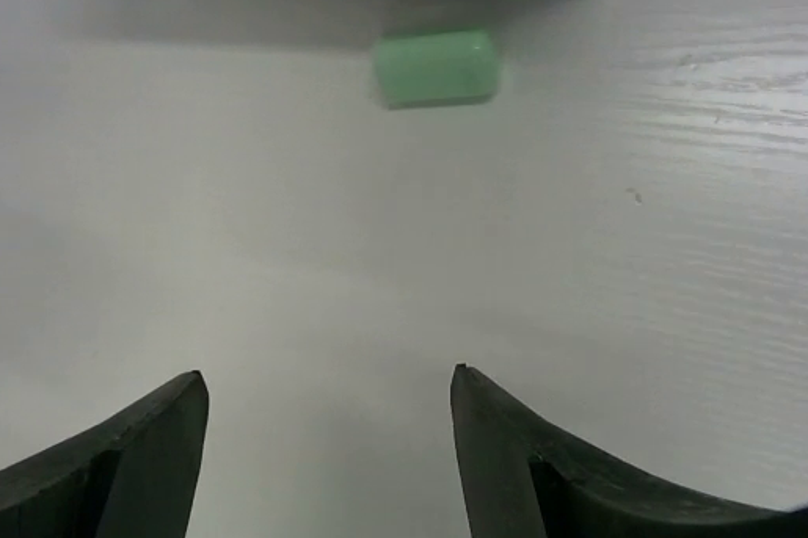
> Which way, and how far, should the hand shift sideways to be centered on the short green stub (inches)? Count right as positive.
1.3
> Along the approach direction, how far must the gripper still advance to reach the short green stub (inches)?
4.6
